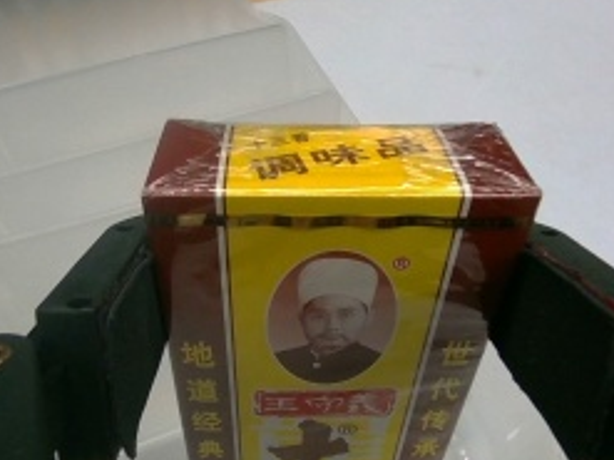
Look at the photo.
The spot at column 595, row 192 or the spot at column 145, row 312, farther from camera? Answer: spot at column 595, row 192
Find a small box. Give the pixel, then the depth in cm. Answer: column 344, row 334, 8.9 cm
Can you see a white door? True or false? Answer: False.
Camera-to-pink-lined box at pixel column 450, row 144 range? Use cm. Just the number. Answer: No pink-lined box in this image.
